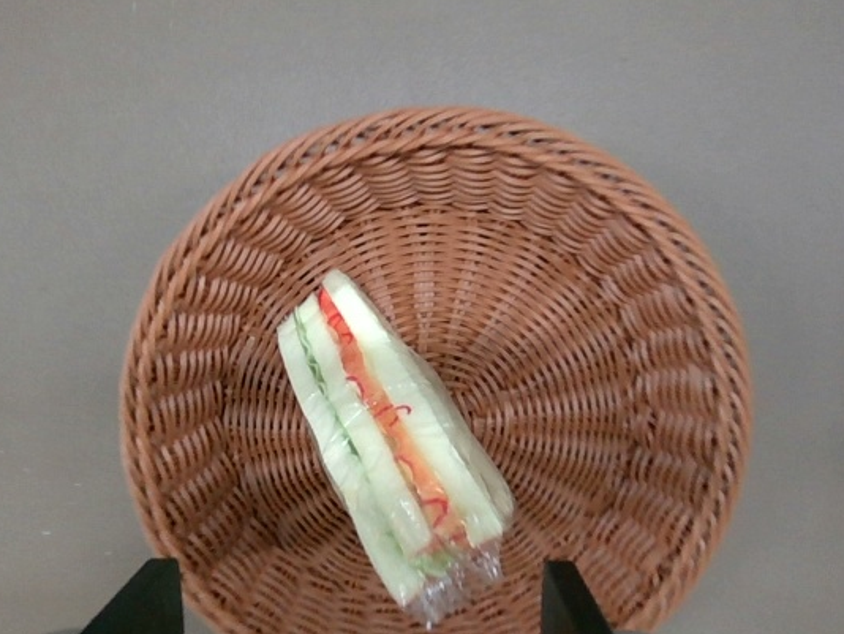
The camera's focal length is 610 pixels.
Q1. Say whether the basket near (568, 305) is less than 400 mm from the pincer tips. Write 1 for yes and 0 for no.
A1. 1

